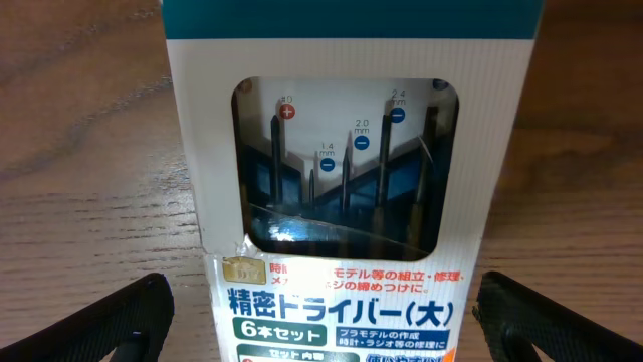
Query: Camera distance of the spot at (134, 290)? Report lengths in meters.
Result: Close to 0.079 meters.
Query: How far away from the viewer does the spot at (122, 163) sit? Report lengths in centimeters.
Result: It's 10.2 centimeters away.
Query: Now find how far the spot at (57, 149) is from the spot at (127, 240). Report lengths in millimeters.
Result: About 37 millimeters, straight-line.
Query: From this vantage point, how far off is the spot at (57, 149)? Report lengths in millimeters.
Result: The spot at (57, 149) sits about 101 millimeters away.
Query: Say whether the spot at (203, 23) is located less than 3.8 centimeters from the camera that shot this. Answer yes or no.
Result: no
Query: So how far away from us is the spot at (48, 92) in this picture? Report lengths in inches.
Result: Approximately 3.7 inches.
